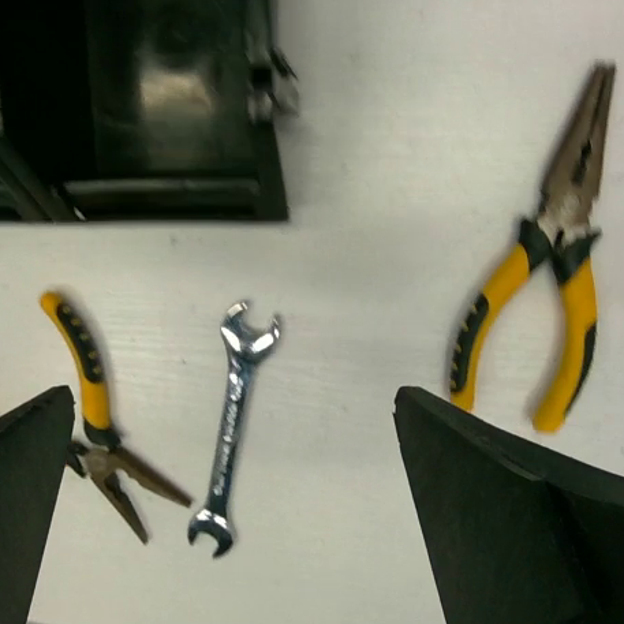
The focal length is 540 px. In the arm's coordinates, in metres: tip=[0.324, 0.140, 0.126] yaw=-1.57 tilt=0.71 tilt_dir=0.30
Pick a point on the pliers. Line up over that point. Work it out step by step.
Pliers: pixel (561, 234)
Going straight down, the gripper lands at: (299, 318)
Error right in the picture: about 0.118 m
Error up in the picture: about 0.045 m
Picture right, in the arm's axes = (cos(yaw), sin(yaw)) = (cos(-1.57), sin(-1.57)) = (0.001, -1.000)
Picture up, in the arm's axes = (-sin(yaw), cos(yaw)) = (1.000, 0.001)
Move = error right * picture right + error up * picture up = 0.118 * (0.001, -1.000) + 0.045 * (1.000, 0.001) = (0.045, -0.118) m
New position = tip + move = (0.324, 0.140) + (0.045, -0.118) = (0.369, 0.022) m
Length of the move = sqrt(0.045^2 + (-0.118)^2) = 0.126 m
Already lined up (within 0.02 m)? 0.126 >= 0.02, so no
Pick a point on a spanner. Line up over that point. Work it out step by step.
Spanner: pixel (249, 346)
Going straight down, the gripper lands at: (299, 318)
Error right in the picture: about -0.027 m
Error up in the picture: about -0.015 m
Picture right, in the arm's axes = (cos(yaw), sin(yaw)) = (cos(-1.57), sin(-1.57)) = (0.001, -1.000)
Picture up, in the arm's axes = (-sin(yaw), cos(yaw)) = (1.000, 0.001)
Move = error right * picture right + error up * picture up = -0.027 * (0.001, -1.000) + (-0.015) * (1.000, 0.001) = (-0.015, 0.027) m
New position = tip + move = (0.324, 0.140) + (-0.015, 0.027) = (0.309, 0.167) m
Length of the move = sqrt((-0.015)^2 + 0.027^2) = 0.031 m
Already lined up (within 0.02 m)? 0.031 >= 0.02, so no
